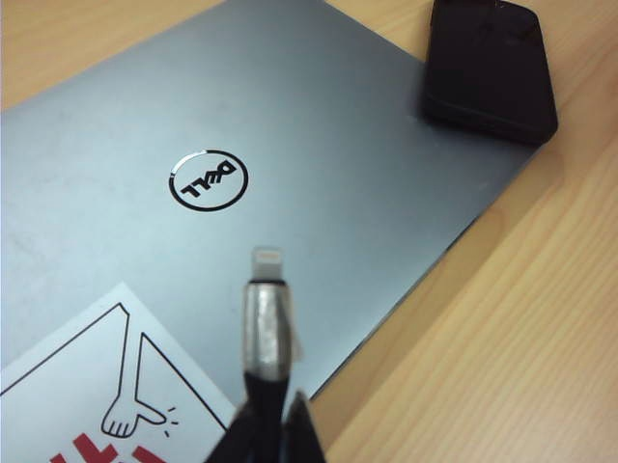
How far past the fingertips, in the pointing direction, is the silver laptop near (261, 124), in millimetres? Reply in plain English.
The axial distance from the jaws to the silver laptop near (261, 124) is 184 millimetres.
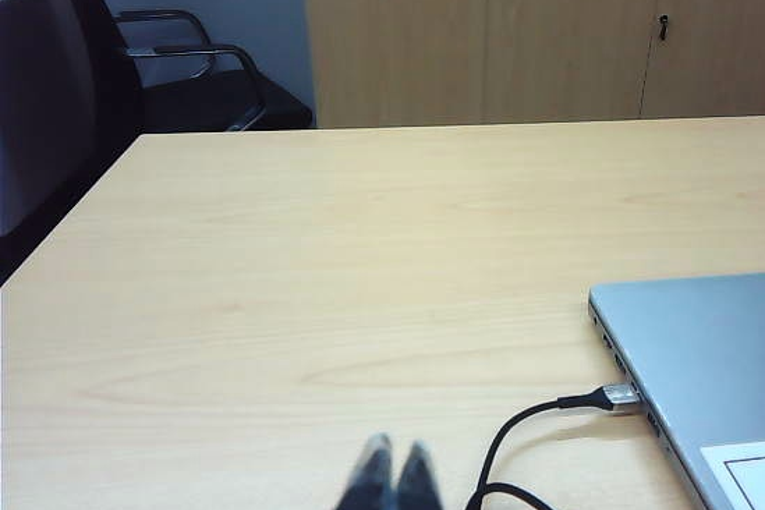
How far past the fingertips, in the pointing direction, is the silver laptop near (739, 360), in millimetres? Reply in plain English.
The axial distance from the jaws to the silver laptop near (739, 360) is 189 millimetres.
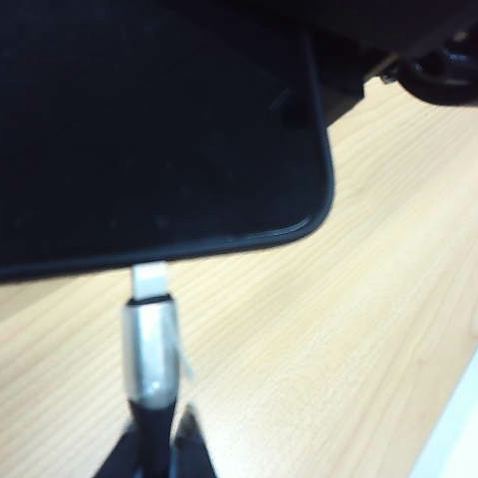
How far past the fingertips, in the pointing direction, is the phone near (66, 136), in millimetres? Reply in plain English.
The axial distance from the jaws to the phone near (66, 136) is 10 millimetres.
